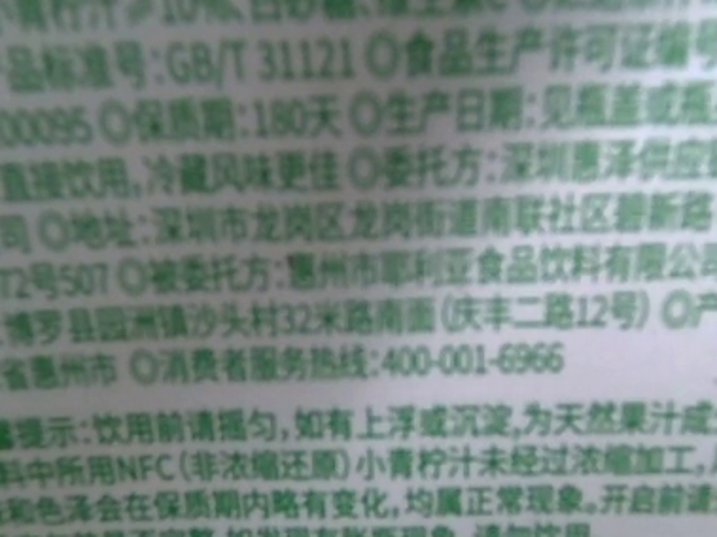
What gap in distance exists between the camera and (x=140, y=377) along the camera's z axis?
0.048m

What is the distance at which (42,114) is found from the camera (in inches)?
1.76

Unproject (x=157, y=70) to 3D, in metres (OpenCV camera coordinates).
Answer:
(-0.011, -0.011, 0.044)

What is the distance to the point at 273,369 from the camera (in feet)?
0.155

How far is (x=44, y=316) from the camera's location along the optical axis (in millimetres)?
47

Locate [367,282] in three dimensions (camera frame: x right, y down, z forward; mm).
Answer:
(1, 1, 45)

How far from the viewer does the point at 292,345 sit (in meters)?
0.047

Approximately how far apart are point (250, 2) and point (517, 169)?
18 mm

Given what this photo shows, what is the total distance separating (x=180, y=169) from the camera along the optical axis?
0.147ft

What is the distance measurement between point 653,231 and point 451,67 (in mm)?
15

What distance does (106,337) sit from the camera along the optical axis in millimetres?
48

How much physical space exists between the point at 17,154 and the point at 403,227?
24 millimetres

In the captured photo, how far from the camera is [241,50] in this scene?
0.043 m

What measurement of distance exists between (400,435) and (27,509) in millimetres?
27

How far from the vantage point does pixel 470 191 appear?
4.4cm

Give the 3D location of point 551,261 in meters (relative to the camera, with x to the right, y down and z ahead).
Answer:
(0.012, 0.000, 0.044)
